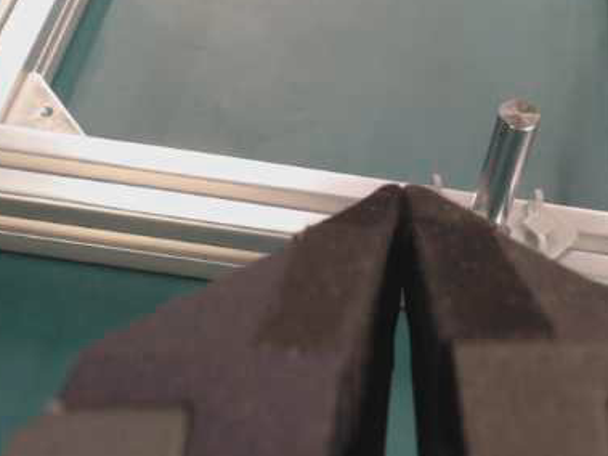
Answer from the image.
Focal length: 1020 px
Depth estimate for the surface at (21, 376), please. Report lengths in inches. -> 12.6 inches
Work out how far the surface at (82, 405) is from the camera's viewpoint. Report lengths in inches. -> 3.0 inches
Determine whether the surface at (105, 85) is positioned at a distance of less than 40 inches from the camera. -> yes
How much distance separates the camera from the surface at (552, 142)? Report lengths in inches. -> 15.6 inches
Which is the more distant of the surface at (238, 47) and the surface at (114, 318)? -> the surface at (238, 47)
